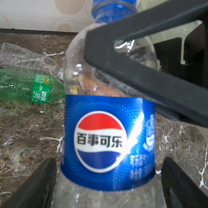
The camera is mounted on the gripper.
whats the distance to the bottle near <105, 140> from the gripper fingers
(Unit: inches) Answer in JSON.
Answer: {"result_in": 1.4}
